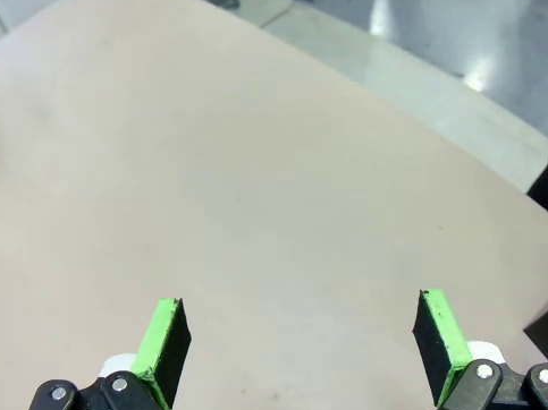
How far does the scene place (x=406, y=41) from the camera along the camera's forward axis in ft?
6.24

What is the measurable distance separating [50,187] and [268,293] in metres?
0.30

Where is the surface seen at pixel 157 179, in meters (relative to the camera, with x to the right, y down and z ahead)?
(-0.128, -0.028, 0.441)

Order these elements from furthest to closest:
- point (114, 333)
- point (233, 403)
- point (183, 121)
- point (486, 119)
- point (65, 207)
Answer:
point (486, 119) > point (183, 121) > point (65, 207) > point (114, 333) > point (233, 403)

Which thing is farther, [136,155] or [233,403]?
[136,155]

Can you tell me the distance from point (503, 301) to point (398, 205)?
0.446 feet

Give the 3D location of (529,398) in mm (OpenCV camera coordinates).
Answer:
(61, 47, 78)

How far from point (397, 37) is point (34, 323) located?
2033 mm

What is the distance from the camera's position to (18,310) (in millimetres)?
373

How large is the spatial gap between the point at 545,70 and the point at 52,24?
6.871 ft

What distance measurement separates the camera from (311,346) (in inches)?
12.84

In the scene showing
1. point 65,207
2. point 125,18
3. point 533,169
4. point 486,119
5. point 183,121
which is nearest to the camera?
point 65,207

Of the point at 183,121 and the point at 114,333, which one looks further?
the point at 183,121

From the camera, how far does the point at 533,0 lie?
2044 mm

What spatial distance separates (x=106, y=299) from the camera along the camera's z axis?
370 millimetres

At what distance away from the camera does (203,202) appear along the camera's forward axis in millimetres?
417

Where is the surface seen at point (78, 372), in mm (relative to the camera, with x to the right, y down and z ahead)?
(-182, 156, 333)

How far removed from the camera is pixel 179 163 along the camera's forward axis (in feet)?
1.47

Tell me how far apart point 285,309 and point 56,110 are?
0.45m

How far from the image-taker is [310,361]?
31.9 centimetres

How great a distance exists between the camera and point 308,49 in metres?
1.95

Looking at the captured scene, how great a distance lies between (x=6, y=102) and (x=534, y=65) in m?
2.18

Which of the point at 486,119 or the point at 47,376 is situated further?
the point at 486,119
